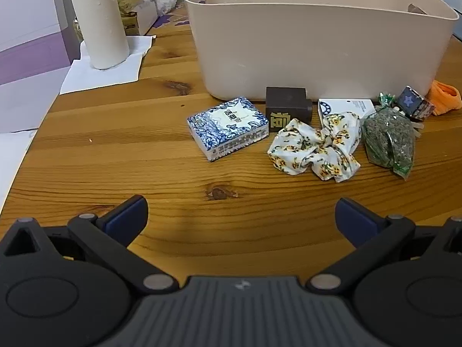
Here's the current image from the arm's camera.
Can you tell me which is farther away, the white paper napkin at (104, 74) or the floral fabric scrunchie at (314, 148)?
It's the white paper napkin.
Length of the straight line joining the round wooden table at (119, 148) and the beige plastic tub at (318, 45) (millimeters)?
Close to 222 millimeters.
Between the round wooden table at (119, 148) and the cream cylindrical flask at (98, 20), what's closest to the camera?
Looks like the round wooden table.
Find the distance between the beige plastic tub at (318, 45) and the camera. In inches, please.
Around 10.0 inches.
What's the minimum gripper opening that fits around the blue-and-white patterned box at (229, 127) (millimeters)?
67 millimeters wide.
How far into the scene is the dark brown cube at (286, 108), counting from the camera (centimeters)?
Somewhere near 26.7 centimeters.
